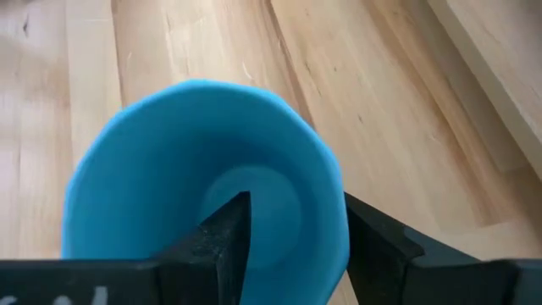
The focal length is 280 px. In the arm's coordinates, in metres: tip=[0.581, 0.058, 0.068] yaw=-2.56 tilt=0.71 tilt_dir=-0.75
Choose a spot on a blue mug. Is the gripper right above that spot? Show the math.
Blue mug: pixel (213, 140)
Spot straight below the gripper: (307, 218)
Gap right in the image: about -0.034 m
Gap up in the image: about 0.026 m
Image right, in the arm's axes = (cos(yaw), sin(yaw)) = (cos(-2.56), sin(-2.56)) = (-0.836, -0.549)
Image up, in the arm's axes = (-sin(yaw), cos(yaw)) = (0.549, -0.836)
Move = gap right * image right + gap up * image up = -0.034 * (-0.836, -0.549) + 0.026 * (0.549, -0.836) = (0.043, -0.003) m
Goal = tip + move = (0.581, 0.058) + (0.043, -0.003) = (0.624, 0.055) m
Distance to move = sqrt(0.043^2 + (-0.003)^2) = 0.043 m
Lined up (within 0.02 m)? 0.043 >= 0.02, so no
